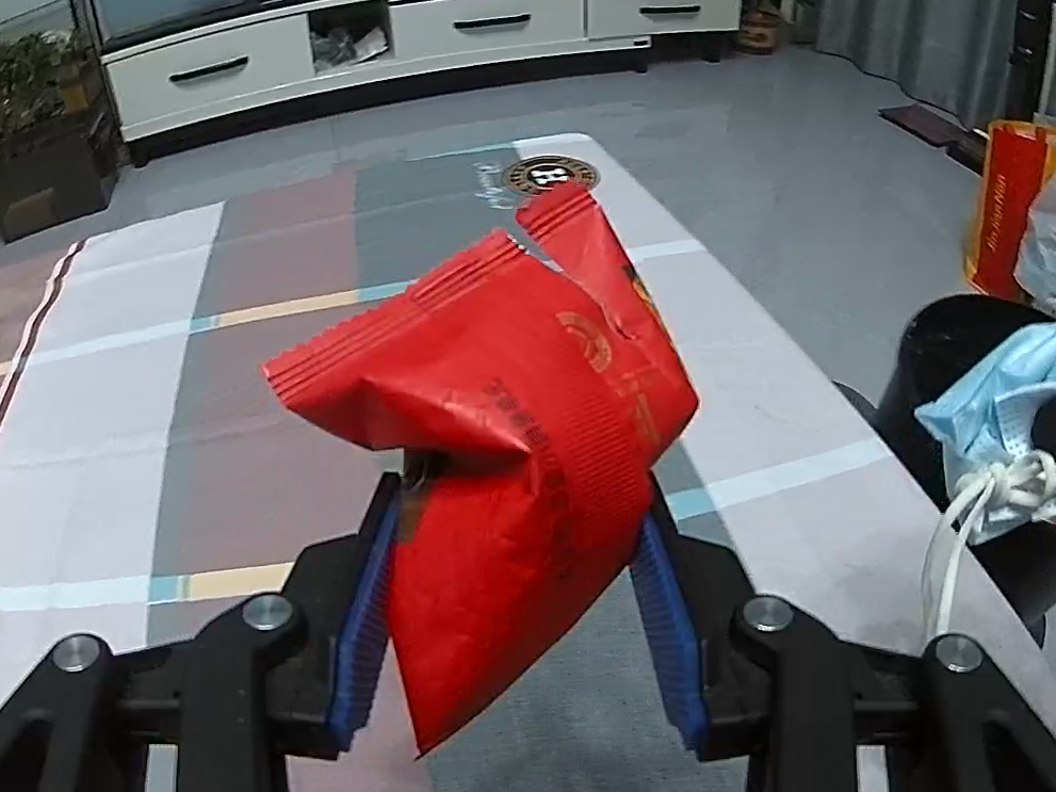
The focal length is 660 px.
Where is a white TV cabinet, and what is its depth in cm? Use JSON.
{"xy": [424, 36], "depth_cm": 178.1}
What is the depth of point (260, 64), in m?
1.66
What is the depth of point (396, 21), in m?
1.73
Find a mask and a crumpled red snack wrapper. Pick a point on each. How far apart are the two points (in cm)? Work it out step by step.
Mask: at (1000, 388), depth ≈ 13.7 cm
Crumpled red snack wrapper: at (509, 420), depth ≈ 9.5 cm
Difference in the image plane ≈ 12.8 cm
Depth difference = 13.7 - 9.5 = 4.2 cm
Total distance = √(difference in the image plane² + depth difference²) = √(12.8² + 4.2²) = 13.5 cm
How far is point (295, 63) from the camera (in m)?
1.69
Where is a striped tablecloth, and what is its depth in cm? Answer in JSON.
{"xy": [116, 409], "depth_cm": 35.6}
